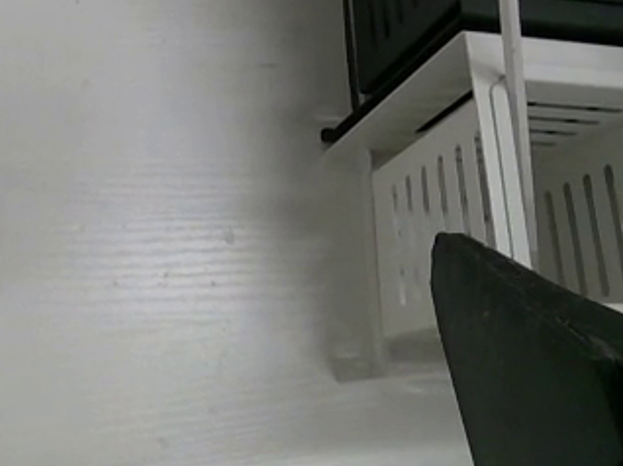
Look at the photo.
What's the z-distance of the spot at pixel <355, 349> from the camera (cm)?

35 cm.

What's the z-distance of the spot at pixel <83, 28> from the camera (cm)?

34 cm.

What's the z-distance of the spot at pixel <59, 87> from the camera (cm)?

33 cm.

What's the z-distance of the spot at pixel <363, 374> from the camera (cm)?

35 cm.

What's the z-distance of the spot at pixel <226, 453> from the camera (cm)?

32 cm.

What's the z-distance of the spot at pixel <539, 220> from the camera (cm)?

36 cm.

